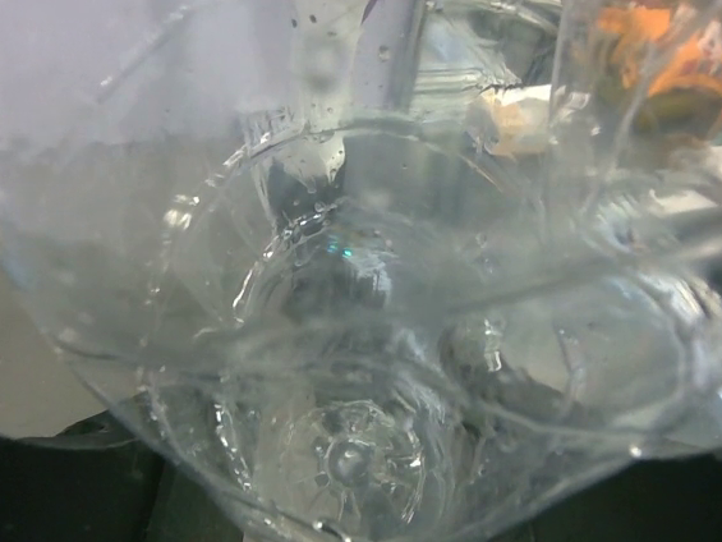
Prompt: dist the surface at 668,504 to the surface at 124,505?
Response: 3.4 cm

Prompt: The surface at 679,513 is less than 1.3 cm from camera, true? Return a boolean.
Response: false

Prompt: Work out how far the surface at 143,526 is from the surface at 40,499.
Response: 0.7 cm

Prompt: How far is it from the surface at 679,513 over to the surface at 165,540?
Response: 3.1 cm

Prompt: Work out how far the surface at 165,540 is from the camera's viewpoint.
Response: 2.9 cm

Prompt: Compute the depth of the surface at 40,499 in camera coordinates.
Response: 3.1 cm

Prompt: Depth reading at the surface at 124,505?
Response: 3.0 cm

